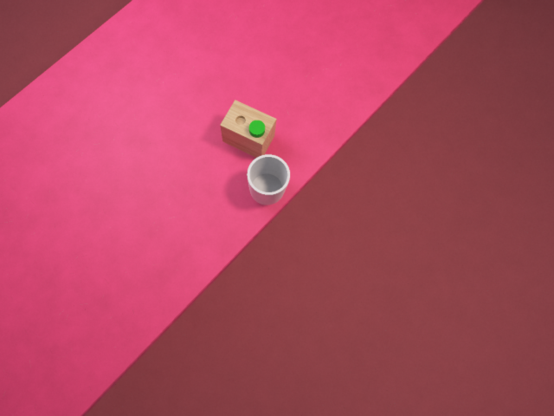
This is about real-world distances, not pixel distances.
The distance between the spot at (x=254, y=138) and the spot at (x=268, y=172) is 92mm.
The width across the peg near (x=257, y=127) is 33mm.
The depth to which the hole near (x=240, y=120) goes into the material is 9mm.
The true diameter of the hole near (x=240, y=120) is 21mm.
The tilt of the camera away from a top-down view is 16 deg.
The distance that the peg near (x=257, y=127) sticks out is 15mm.
